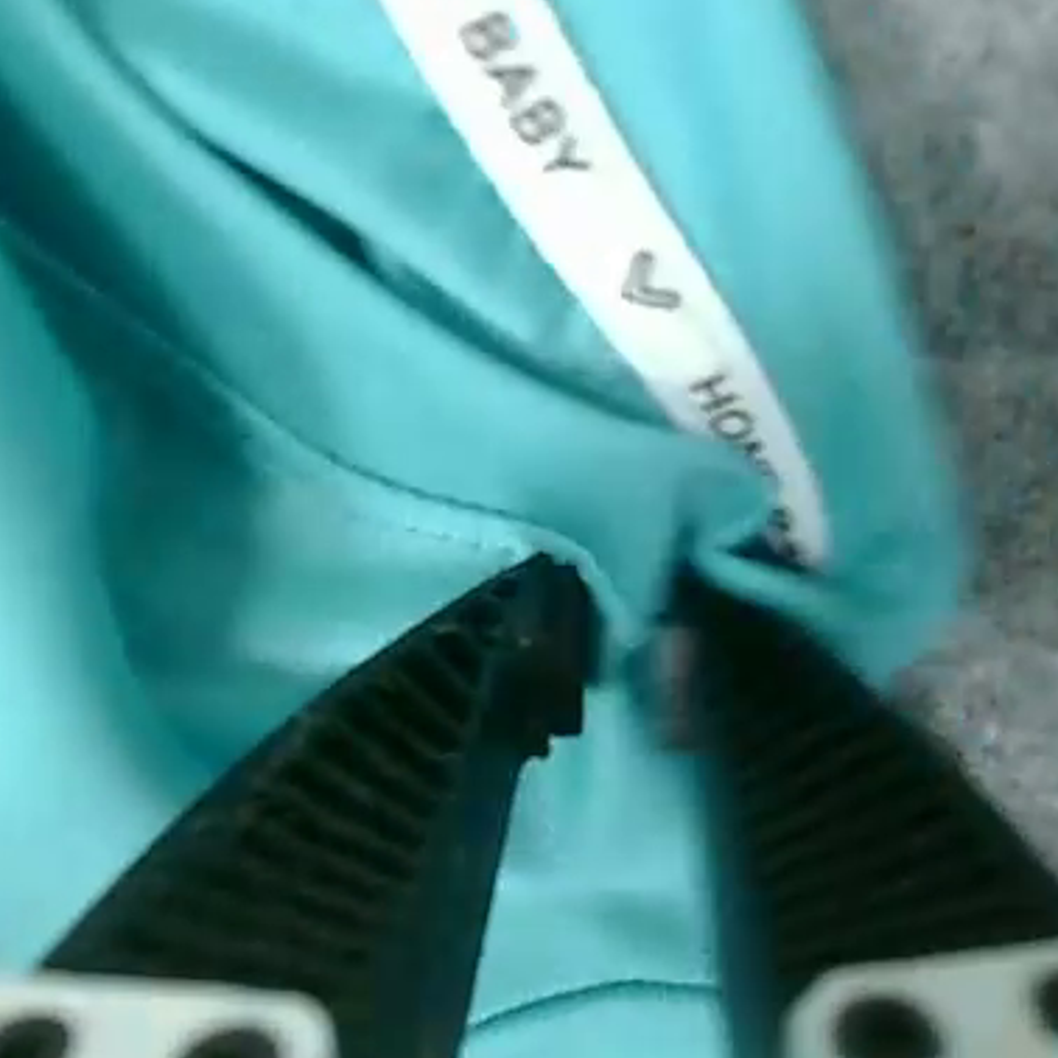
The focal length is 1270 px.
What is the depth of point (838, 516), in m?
0.12
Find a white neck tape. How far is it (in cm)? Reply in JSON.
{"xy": [552, 160], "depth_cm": 9.8}
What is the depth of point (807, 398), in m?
0.11
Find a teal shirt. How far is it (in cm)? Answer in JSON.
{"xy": [216, 418], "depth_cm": 11.7}
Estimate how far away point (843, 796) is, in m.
0.10
